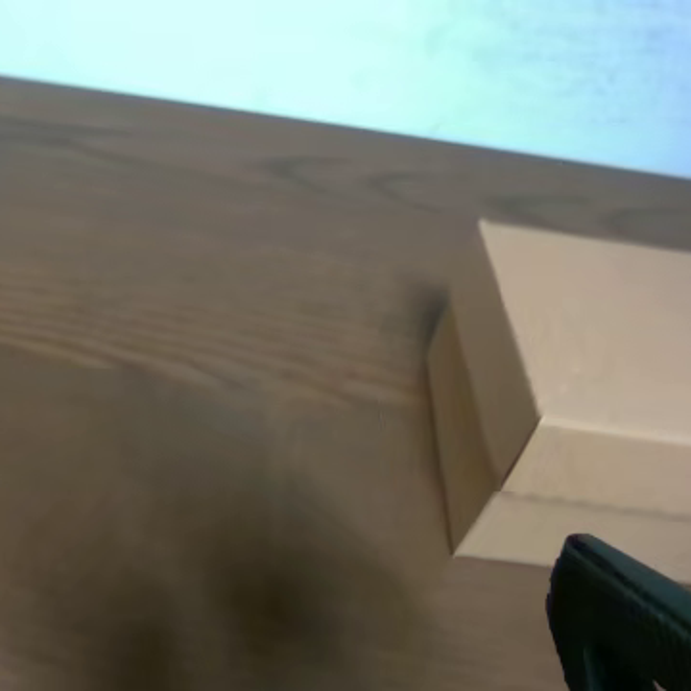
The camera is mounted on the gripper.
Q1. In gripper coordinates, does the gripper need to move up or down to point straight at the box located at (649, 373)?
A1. down

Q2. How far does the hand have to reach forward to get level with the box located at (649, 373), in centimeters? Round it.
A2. 14

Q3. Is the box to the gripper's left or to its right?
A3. right

